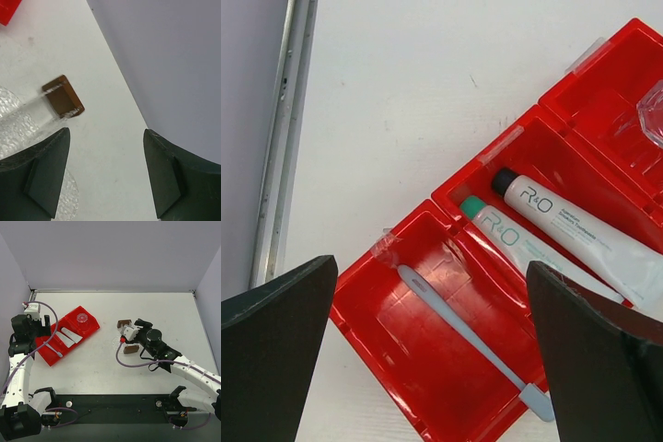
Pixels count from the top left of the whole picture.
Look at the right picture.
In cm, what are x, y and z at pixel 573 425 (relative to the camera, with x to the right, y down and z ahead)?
(3.5, 5.5, 9.6)

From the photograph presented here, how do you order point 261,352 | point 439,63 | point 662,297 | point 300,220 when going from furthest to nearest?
point 439,63
point 300,220
point 662,297
point 261,352

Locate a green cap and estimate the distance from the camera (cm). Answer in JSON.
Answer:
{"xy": [471, 206], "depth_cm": 33.2}

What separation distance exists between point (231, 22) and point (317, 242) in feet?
0.857

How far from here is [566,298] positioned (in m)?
0.101

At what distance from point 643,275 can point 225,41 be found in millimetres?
467

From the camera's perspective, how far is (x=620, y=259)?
0.289m

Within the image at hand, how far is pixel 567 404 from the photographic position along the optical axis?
0.329 feet

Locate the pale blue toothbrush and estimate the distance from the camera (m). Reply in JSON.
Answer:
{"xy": [467, 336], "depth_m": 0.307}

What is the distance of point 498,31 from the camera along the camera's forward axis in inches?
16.19

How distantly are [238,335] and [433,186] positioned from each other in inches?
11.96

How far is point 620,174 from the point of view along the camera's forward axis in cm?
27.9

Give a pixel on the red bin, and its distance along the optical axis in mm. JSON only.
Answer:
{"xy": [427, 397], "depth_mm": 294}

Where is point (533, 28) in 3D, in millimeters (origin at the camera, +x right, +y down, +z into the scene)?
(103, -217, 408)

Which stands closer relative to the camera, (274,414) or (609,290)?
(274,414)

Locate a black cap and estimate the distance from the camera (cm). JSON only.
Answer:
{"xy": [504, 180], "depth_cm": 33.3}

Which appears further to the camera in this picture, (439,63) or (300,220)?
(439,63)

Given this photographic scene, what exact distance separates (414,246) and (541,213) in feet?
0.375

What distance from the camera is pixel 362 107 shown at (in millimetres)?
404

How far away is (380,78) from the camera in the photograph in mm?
411

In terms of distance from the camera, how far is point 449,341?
33.1cm
